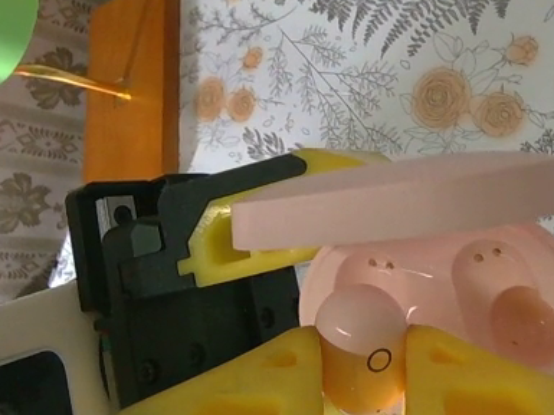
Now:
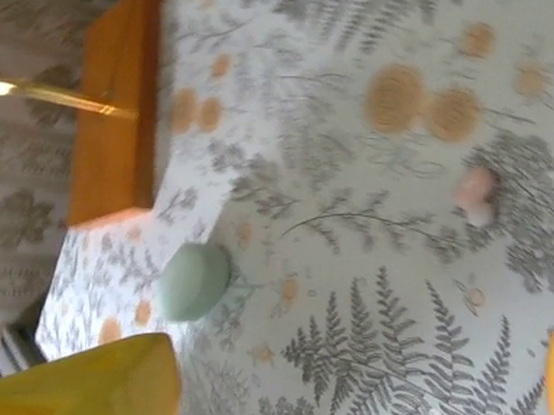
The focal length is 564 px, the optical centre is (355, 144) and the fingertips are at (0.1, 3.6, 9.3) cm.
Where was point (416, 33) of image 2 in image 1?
[462, 41]
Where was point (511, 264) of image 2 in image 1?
out of view
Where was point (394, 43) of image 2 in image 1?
[441, 48]
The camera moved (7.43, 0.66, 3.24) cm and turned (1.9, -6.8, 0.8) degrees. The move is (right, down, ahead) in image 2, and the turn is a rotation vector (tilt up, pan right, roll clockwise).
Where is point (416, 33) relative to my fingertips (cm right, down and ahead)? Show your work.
In image 1: (462, 41)
Lens distortion: small
Corrected for the turn = (462, 41) rotated by (-1.9, 6.8, -0.8) degrees = (531, 55)
Shift in x = 531 - 416 = 115 px
Pixels from centre = 531 - 355 = 176 px
Depth = (focal length × move right - pixels from centre × move ahead) / shift = (564 × 7.43 - 176 × 3.24) / 115 = (4190.52 - 570.24) / 115 = 3620.28 / 115 = 31.5 cm
Right of the camera = (x - centre x) × depth / focal length = (416 - 355) × 31.5 / 564 = 3.4 cm
Down from the camera = (y - centre y) × depth / focal length = (33 - 144) × 31.5 / 564 = -6.2 cm
Offset = (right, down, depth) - fingertips = (3.4, -6.2, 31.5) - (0.1, 3.6, 9.3) = (3.3, -9.8, 22.2) cm
Between the fingers? no
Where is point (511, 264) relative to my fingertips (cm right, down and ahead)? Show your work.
In image 1: out of view, so can't triangulate
Estimated depth ≈ 25.1 cm
Right of the camera = (x - centre x) × depth / focal length = (511 - 355) × 25.1 / 564 = 6.9 cm
Down from the camera = (y - centre y) × depth / focal length = (264 - 144) × 25.1 / 564 = 5.3 cm
Offset = (right, down, depth) - fingertips = (6.9, 5.3, 25.1) - (0.1, 3.6, 9.3) = (6.8, 1.7, 15.8) cm
Between the fingers? no
